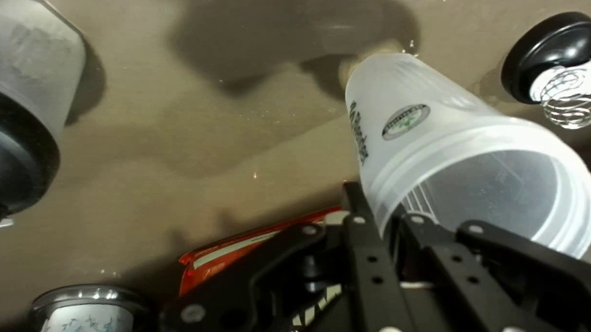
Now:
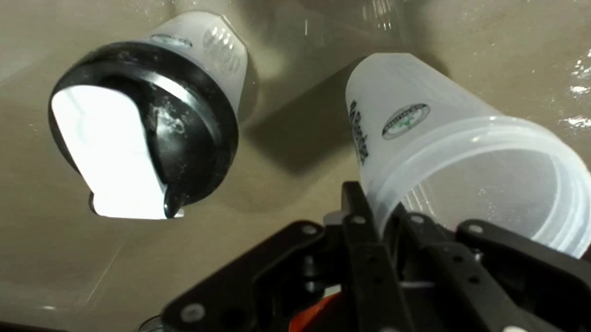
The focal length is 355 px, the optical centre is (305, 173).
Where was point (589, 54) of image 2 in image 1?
[410, 44]
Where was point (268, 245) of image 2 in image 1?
on the gripper
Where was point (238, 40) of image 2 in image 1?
[68, 28]
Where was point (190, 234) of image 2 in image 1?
[64, 215]
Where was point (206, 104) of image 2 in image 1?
[2, 128]
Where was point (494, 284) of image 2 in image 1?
on the gripper
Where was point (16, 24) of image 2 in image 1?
out of view
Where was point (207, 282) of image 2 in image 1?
on the gripper
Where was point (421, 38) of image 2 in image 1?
[261, 28]
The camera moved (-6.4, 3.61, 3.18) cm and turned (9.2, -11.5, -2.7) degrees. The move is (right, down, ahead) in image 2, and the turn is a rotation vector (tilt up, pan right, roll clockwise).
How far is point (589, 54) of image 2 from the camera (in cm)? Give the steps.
Match in image 1: (410, 44)
Lens distortion: small
Without the rotation = (410, 44) rotated by (-9.2, 11.5, 2.7) degrees = (492, 105)
Parallax in x = 492 − 589 = -97 px
Pixels from centre = 492 − 305 = 187 px
Depth = (focal length × move right − pixels from centre × move ahead) ÷ parallax = (355 × (-6.4) − 187 × 3.18) ÷ (-97) = (-2272 − 594.66) ÷ (-97) = -2866.66 ÷ (-97) = 29.6 cm
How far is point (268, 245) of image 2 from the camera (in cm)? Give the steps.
Match in image 1: it moves with the camera, so can't triangulate
Depth ≈ 11.4 cm
